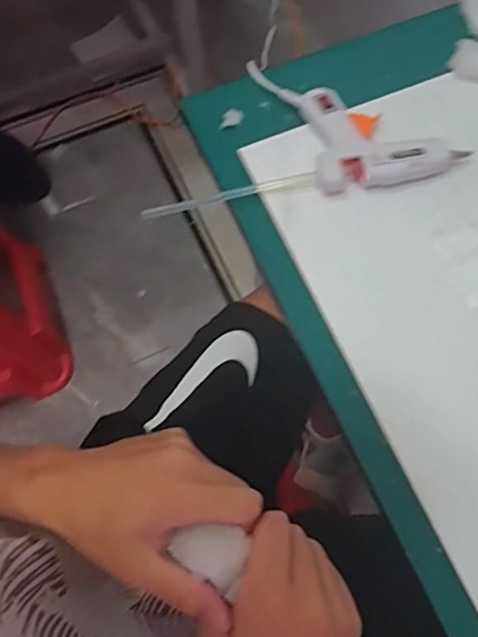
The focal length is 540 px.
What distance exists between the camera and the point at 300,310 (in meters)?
0.466

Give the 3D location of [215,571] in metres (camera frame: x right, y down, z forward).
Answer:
(-0.012, 0.135, 0.292)

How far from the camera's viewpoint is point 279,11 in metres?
1.579

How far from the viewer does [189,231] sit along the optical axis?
4.364 feet

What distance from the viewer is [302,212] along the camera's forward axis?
1.566ft

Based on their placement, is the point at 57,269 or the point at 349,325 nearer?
the point at 349,325

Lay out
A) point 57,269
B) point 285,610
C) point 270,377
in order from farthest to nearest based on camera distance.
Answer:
1. point 57,269
2. point 270,377
3. point 285,610

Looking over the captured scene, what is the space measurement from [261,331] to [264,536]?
325 mm

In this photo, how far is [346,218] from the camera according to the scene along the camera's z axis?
474 mm

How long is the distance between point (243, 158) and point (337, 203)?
0.102 meters

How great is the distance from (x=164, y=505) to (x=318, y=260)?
0.832 feet

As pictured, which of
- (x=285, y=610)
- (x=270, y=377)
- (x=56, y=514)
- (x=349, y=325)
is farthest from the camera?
(x=270, y=377)

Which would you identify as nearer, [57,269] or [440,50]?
[440,50]

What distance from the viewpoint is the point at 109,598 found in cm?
35.4

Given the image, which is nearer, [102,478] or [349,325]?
[102,478]

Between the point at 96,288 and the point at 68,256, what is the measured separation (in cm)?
11.0

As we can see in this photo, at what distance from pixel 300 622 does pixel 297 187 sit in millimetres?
344

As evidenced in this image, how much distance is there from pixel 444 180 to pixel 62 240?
108.0cm

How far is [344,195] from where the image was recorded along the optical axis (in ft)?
1.570

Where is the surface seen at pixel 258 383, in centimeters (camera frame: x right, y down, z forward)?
(2.3, 7.4, 61.7)

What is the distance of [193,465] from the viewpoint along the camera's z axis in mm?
308

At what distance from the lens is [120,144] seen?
1.473 m

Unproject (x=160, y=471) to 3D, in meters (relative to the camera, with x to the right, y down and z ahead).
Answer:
(-0.043, 0.085, 0.304)
